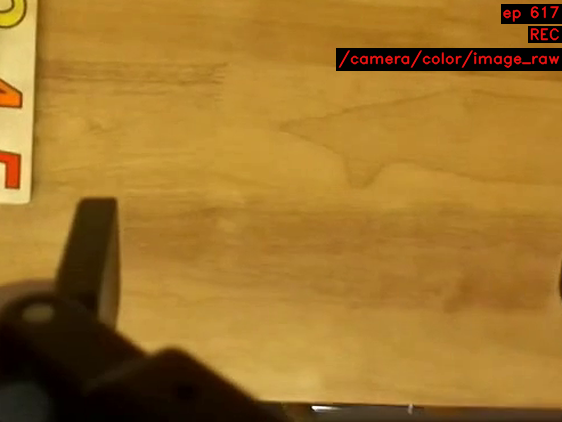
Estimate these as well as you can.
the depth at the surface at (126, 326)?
0.514 metres
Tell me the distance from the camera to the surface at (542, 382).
0.575 metres
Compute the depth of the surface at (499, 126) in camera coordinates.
0.485 metres
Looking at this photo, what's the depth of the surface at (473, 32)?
0.457 metres
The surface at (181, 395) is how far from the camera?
0.091 metres
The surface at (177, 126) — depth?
0.458 metres
